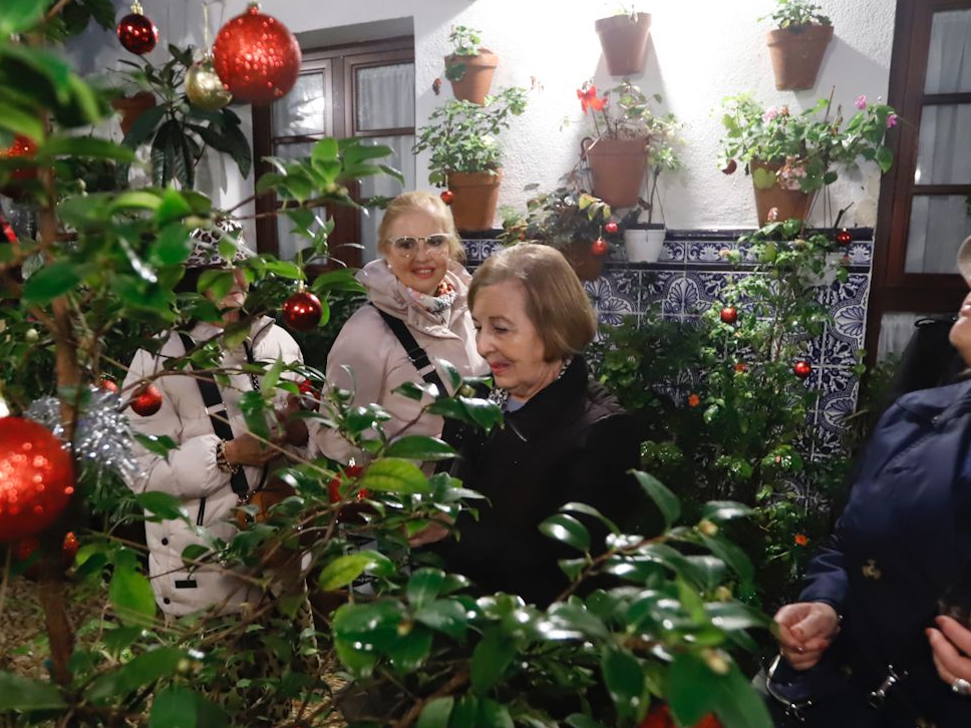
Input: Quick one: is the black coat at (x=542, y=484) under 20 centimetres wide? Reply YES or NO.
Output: NO
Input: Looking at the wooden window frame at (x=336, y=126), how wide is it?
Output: approx. 97.3 centimetres
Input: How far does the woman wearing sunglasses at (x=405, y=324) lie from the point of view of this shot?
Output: approx. 229.0 centimetres
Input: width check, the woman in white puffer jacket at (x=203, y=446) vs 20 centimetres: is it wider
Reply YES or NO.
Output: YES
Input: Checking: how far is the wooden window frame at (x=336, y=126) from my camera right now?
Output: approx. 405.7 centimetres
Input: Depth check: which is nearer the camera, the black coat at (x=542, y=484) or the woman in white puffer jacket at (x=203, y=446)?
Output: the black coat
